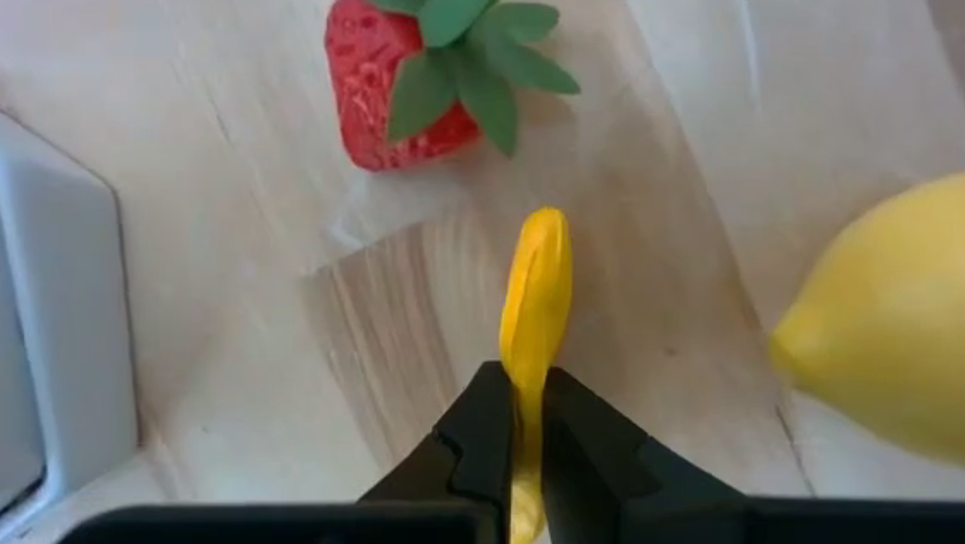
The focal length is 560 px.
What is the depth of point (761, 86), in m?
0.10
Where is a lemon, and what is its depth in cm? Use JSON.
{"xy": [895, 334], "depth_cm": 7.4}
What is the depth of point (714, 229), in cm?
10.7
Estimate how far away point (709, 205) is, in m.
0.11
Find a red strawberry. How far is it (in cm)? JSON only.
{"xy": [374, 37], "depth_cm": 8.4}
